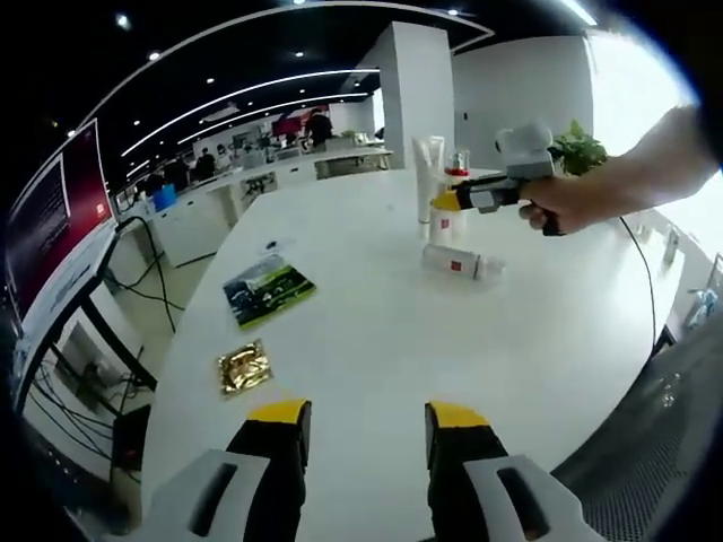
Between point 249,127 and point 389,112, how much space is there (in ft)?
12.485

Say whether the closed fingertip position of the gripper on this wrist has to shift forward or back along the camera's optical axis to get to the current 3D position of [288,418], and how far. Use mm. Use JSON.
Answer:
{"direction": "back", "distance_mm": 37}

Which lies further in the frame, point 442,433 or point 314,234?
point 314,234

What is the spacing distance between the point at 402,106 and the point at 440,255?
2.603m

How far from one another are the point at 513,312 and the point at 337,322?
0.218 metres

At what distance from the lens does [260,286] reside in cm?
34.7

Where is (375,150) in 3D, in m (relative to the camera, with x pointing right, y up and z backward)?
(0.059, 1.643, -2.362)

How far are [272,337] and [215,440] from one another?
0.462 ft

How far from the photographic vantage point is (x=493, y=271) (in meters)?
0.300

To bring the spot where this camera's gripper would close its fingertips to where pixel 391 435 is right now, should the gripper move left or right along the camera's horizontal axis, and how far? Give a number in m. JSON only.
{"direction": "right", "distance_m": 0.019}

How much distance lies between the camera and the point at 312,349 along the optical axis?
0.247m

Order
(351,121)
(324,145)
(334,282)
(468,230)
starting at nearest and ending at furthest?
1. (334,282)
2. (468,230)
3. (324,145)
4. (351,121)

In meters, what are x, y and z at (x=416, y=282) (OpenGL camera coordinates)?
(0.063, 0.017, -0.323)

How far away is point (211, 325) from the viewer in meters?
0.287

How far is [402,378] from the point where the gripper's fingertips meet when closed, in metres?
0.096

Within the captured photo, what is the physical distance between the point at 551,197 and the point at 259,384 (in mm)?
392

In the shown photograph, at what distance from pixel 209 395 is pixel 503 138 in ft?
1.464

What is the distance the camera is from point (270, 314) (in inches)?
11.64

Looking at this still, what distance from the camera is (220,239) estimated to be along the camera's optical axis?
88.86 inches

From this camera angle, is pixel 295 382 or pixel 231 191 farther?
pixel 231 191

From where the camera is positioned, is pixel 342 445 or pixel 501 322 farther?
pixel 501 322

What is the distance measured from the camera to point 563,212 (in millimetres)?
211

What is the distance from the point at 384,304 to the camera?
293 millimetres

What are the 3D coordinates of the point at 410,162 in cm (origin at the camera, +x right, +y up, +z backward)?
(46.2, 152.9, -241.2)

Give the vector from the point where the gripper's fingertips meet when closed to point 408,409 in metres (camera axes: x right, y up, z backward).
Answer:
(0.035, -0.047, -0.061)

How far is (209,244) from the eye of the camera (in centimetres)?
223.0

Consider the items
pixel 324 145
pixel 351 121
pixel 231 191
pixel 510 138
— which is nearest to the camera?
pixel 510 138
